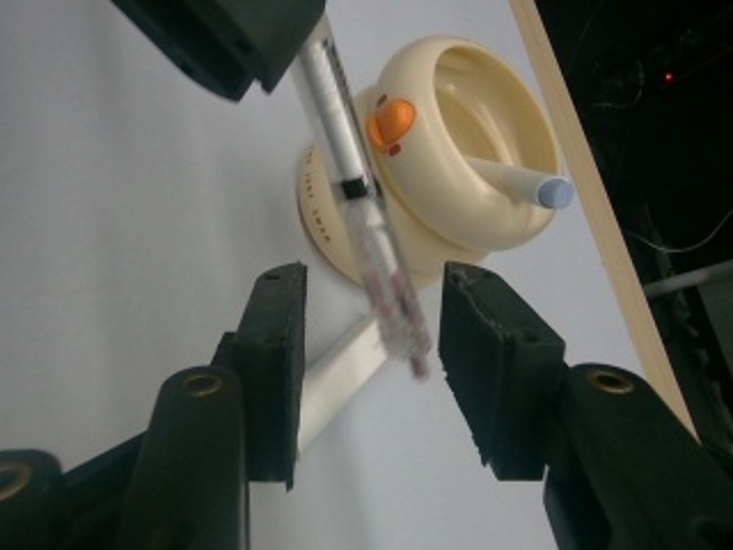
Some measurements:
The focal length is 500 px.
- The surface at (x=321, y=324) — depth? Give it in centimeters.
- 25.0 centimeters
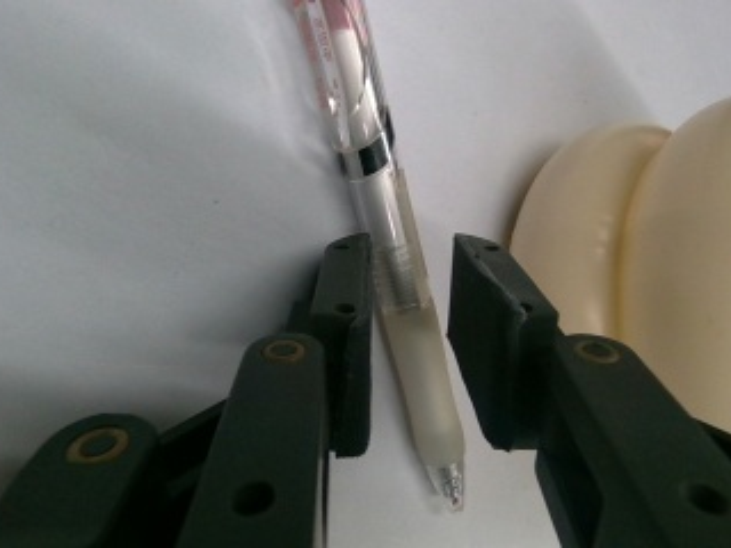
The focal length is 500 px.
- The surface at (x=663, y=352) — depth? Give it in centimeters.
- 10.2 centimeters
